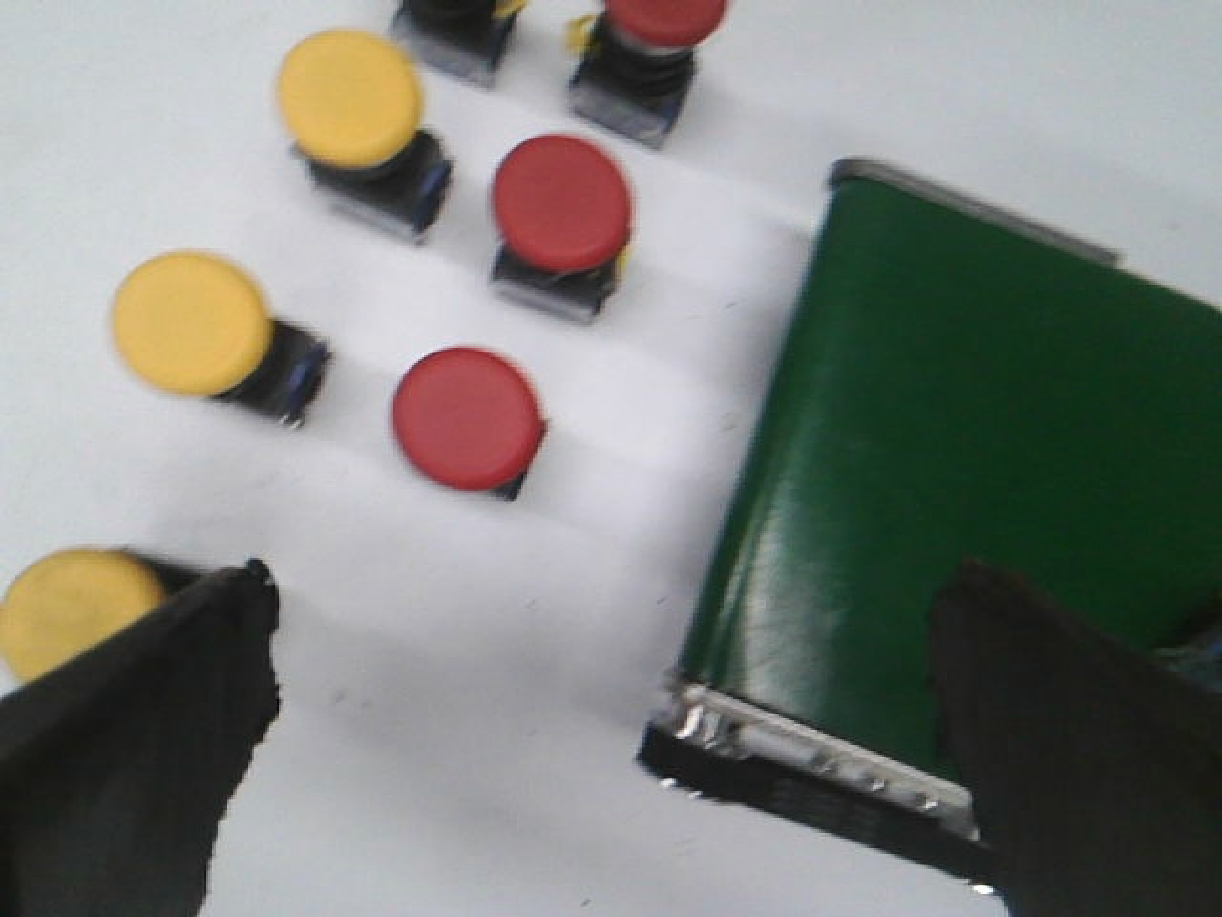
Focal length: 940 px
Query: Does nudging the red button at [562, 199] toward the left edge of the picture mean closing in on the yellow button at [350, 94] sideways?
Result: Yes
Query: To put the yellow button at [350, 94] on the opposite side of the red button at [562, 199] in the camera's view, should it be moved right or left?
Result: Right
